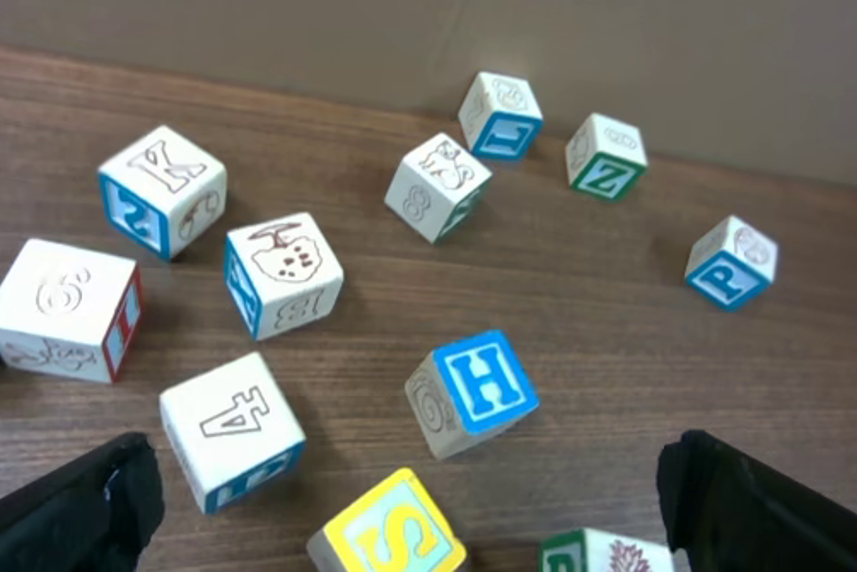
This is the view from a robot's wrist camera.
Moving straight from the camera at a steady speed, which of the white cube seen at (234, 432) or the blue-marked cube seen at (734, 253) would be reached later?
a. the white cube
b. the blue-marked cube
b

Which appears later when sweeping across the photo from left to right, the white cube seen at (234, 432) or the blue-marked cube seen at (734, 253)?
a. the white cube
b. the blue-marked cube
b

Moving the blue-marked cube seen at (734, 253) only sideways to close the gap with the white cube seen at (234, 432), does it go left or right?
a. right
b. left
b

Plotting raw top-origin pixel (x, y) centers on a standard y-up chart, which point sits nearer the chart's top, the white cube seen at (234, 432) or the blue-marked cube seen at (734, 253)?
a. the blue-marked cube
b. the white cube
b

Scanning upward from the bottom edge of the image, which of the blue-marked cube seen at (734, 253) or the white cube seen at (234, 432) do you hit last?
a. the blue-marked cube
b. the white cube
a

